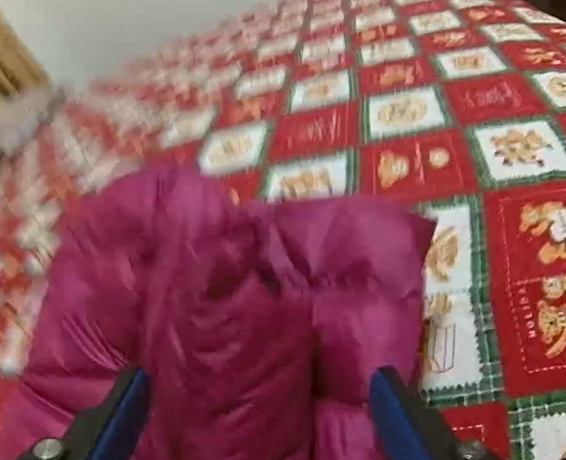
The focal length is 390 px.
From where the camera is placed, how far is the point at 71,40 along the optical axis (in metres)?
1.508

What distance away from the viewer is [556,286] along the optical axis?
17.4 centimetres

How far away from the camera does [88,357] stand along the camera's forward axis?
0.160 meters

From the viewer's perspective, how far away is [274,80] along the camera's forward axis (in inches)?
20.35

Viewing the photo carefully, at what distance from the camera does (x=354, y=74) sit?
1.455 ft

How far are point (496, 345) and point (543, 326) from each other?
0.029 meters

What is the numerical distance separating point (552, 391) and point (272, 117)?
0.380m

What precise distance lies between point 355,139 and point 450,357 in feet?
0.722

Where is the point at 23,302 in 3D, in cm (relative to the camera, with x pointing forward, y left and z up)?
(37.1, 30.1, -7.7)

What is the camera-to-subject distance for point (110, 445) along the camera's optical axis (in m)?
0.072

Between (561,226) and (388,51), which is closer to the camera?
(561,226)

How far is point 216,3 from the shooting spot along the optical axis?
1.485m

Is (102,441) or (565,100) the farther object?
(565,100)

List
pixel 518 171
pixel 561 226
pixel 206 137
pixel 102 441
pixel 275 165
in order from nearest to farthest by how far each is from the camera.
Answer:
pixel 102 441, pixel 561 226, pixel 518 171, pixel 275 165, pixel 206 137

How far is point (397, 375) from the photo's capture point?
0.102 metres

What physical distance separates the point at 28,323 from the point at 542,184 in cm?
47.9

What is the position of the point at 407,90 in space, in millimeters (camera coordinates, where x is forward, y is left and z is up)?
(373, -131, 147)

